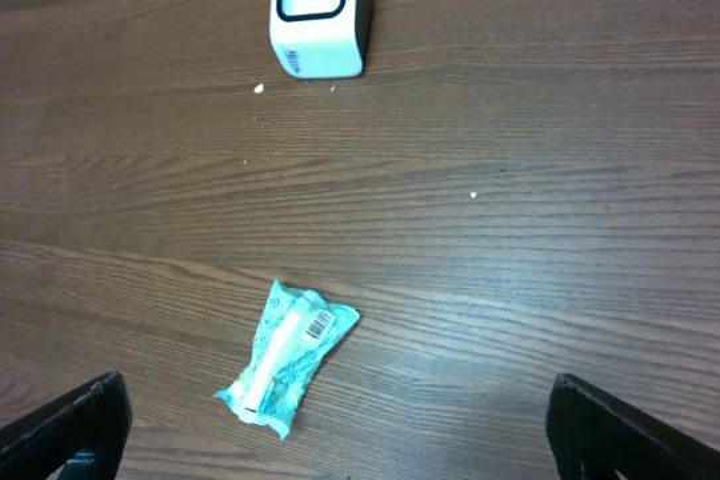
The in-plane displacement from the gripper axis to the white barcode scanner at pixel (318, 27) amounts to 2.0 cm left and 8.3 cm up.
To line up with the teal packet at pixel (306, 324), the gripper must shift left.
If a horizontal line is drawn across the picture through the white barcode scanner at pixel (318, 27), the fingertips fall below it.
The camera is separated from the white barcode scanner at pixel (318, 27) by 40.7 cm.
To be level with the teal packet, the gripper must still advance 23.0 cm.
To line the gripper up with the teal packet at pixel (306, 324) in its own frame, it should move 2.7 cm left and 14.7 cm down.
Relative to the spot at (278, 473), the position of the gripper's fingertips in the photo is higher.
